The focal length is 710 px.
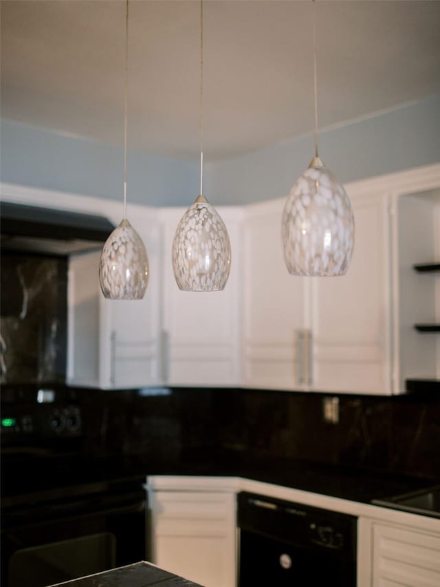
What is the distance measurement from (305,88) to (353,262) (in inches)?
32.4

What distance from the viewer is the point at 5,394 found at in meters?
3.48

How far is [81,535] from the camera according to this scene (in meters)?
3.11

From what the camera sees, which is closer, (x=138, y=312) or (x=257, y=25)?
(x=257, y=25)

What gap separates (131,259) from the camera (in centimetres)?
202

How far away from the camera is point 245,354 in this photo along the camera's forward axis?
3.83m

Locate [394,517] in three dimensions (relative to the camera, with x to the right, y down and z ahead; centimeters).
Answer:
(68, 87, 275)

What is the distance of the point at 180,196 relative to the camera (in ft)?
14.1

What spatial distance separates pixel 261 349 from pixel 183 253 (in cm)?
199

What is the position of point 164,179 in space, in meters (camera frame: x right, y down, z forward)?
(-0.33, -0.68, 4.23)

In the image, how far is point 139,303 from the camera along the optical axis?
3789 mm

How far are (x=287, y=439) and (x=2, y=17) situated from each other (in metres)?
2.57

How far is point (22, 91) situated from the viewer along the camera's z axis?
3.14 m

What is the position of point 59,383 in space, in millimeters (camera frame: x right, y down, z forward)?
(-832, 467, 3664)

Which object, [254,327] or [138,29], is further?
[254,327]

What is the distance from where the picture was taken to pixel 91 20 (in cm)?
247

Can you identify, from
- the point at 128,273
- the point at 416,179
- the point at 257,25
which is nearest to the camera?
the point at 128,273

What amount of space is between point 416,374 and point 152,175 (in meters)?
1.94

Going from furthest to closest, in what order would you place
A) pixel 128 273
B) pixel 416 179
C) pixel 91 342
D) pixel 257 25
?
1. pixel 91 342
2. pixel 416 179
3. pixel 257 25
4. pixel 128 273

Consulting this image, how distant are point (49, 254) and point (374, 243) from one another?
163 cm

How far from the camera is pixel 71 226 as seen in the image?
11.0ft

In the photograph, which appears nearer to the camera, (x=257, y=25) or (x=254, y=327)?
(x=257, y=25)

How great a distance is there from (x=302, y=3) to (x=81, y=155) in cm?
181
